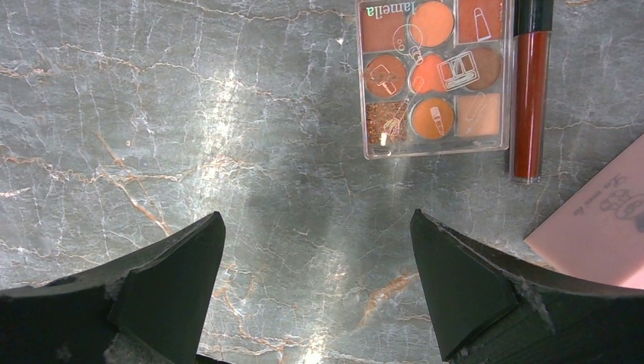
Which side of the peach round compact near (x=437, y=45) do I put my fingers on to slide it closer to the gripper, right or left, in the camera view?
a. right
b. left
a
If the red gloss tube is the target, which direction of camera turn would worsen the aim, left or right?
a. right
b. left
b
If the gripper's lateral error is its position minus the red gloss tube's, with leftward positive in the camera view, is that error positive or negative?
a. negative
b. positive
b
